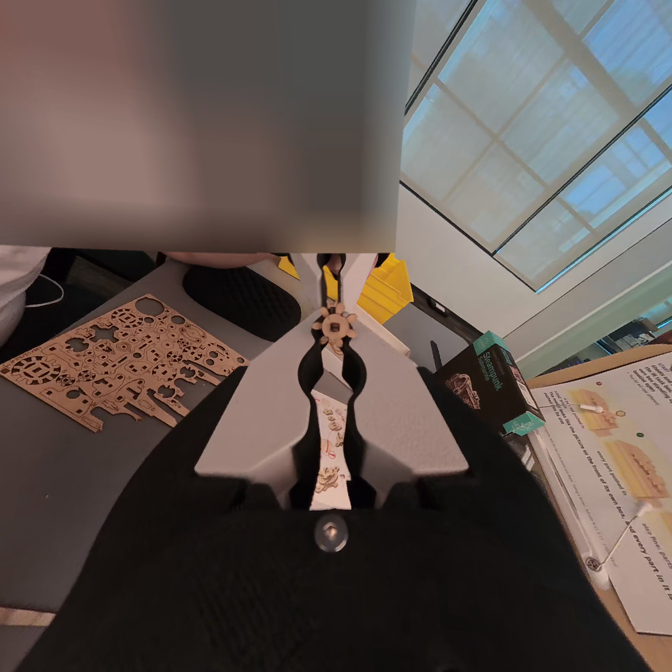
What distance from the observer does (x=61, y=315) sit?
0.414 meters

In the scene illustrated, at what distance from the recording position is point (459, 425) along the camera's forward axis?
0.245ft

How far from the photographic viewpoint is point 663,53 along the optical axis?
200.6 cm

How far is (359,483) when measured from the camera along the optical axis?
33.6 cm

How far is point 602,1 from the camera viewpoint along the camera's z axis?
1.902 m

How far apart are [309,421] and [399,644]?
45mm

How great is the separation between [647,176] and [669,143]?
23.3cm

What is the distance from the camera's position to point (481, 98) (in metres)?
2.263

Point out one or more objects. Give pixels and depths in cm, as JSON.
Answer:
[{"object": "small wooden gear", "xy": [333, 326], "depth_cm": 11.8}]

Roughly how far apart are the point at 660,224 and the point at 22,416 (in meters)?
4.111

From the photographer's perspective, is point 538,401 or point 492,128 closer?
point 538,401

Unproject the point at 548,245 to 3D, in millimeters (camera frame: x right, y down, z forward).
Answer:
(2157, -913, 2855)

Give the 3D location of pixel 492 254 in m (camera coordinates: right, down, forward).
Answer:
(1.649, -0.859, 2.962)

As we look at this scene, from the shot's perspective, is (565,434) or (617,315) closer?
(565,434)

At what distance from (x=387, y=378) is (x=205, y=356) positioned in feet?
1.065

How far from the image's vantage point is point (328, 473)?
1.100ft

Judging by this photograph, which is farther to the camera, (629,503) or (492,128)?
(492,128)

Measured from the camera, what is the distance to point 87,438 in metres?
0.246
